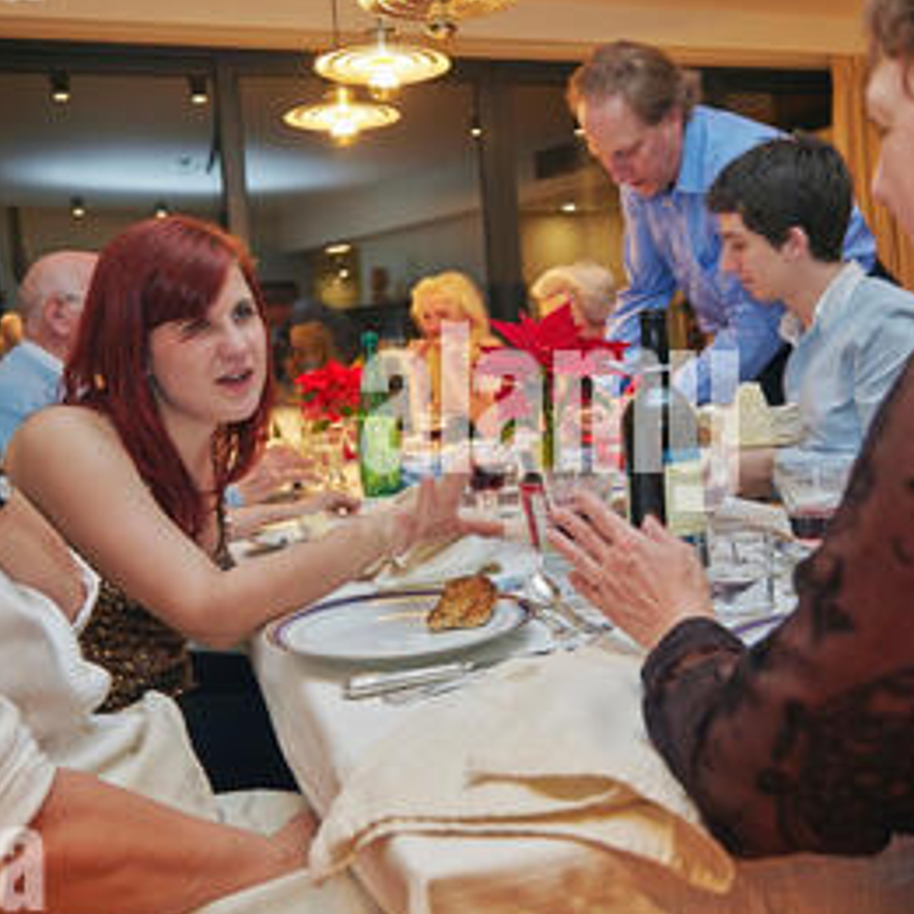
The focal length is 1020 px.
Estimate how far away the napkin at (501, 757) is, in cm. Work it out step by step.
Edges: (315, 845), (734, 869)
Actual size ≈ 30.3 cm
Apparent size = sqrt((734 - 315)^2 + (869 - 845)^2) = 420 px
Distance from the camera = focal length * actual size / apparent size = 1020 * 30.3 / 420 = 73.6 cm
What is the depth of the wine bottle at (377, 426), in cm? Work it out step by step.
Edges: (374, 333), (378, 497)
Actual size ≈ 36.8 cm
Apparent size = sqrt((378 - 374)^2 + (497 - 333)^2) = 164 px
Distance from the camera = focal length * actual size / apparent size = 1020 * 36.8 / 164 = 228.9 cm
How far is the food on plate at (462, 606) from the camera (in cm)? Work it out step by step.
Edges: (429, 610), (495, 610)
Actual size ≈ 7.6 cm
Apparent size = 495 - 429 = 66 px
Distance from the camera = focal length * actual size / apparent size = 1020 * 7.6 / 66 = 117.5 cm
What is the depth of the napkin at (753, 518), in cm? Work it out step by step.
Edges: (713, 511), (791, 529)
Actual size ≈ 13.7 cm
Apparent size = sqrt((791 - 713)^2 + (529 - 511)^2) = 80 px
Distance from the camera = focal length * actual size / apparent size = 1020 * 13.7 / 80 = 174.7 cm
